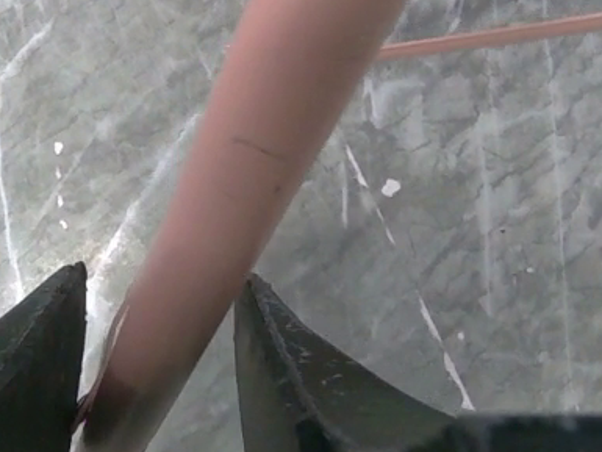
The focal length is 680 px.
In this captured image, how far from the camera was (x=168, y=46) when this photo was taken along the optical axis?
10.08 inches

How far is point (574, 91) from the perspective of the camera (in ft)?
0.92

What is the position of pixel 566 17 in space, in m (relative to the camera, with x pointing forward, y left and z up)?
(0.279, -0.102, 0.081)

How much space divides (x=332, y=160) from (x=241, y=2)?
7.1cm

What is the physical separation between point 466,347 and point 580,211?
68 mm

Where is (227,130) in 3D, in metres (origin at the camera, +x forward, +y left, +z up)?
(0.085, 0.009, 0.012)

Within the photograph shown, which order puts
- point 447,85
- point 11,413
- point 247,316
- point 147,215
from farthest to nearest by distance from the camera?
point 447,85
point 147,215
point 247,316
point 11,413

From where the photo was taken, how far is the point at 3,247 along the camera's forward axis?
0.793ft

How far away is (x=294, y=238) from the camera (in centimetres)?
25.9

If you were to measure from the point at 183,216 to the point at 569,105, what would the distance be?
22.3 cm

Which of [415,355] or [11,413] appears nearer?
[11,413]

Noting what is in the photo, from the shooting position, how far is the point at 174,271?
9.9 centimetres

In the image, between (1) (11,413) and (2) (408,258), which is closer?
(1) (11,413)

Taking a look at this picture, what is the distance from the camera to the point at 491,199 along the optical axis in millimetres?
271

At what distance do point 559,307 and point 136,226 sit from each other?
16.2 centimetres

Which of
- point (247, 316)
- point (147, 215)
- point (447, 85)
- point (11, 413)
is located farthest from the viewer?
point (447, 85)

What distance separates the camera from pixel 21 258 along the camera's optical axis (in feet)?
0.80

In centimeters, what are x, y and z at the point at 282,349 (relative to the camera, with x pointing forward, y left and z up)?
(9.8, 0.3, -1.8)

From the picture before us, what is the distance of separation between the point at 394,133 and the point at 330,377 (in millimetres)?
188

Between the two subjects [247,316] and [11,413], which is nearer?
[11,413]

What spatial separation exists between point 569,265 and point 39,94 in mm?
212

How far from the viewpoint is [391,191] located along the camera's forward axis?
26.6 centimetres

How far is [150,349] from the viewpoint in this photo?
0.11m
